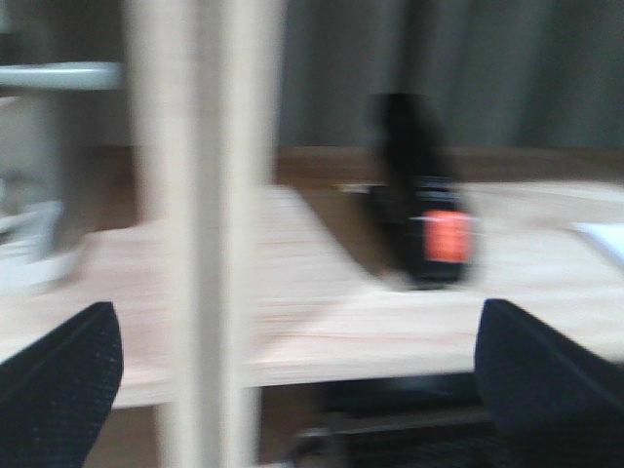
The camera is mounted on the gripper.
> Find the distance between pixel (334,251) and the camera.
33.9 centimetres
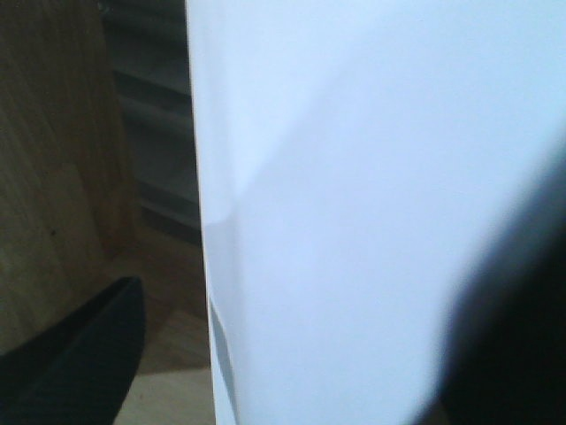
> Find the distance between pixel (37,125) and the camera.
45.4 centimetres
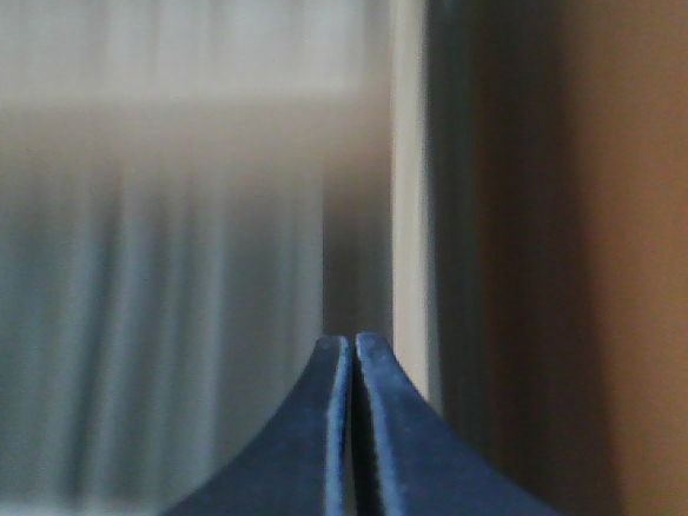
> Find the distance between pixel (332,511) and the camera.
6.2 centimetres
